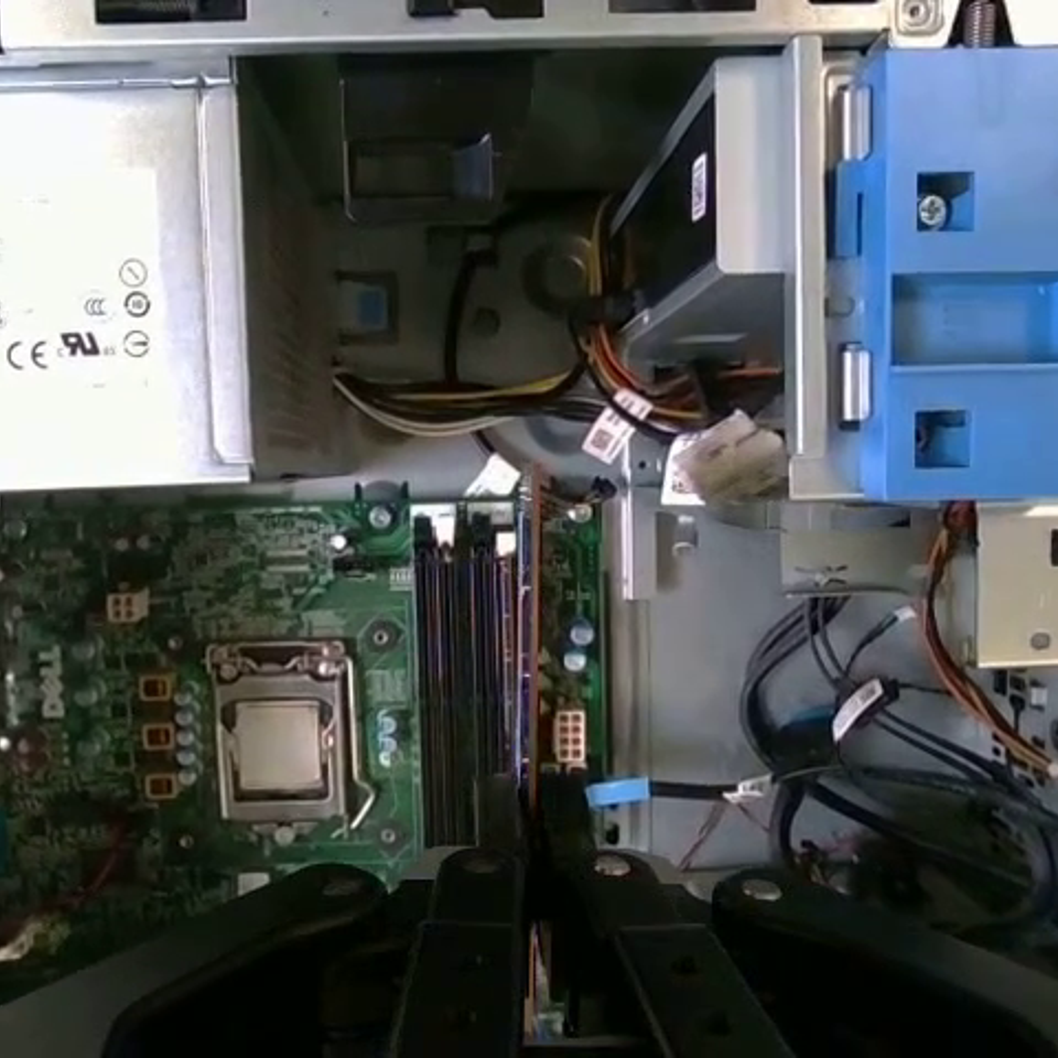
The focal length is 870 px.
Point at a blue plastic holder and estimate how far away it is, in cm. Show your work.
Location: (970, 320)
Edges: (964, 49), (964, 499)
Apparent size = 499 - 49 = 450 px
Real size ≈ 8.1 cm
Depth = focal length × real size / apparent size = 870 × 8.1 / 450 = 15.7 cm
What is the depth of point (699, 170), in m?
0.18
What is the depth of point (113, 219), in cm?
16.7
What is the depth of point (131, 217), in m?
0.17
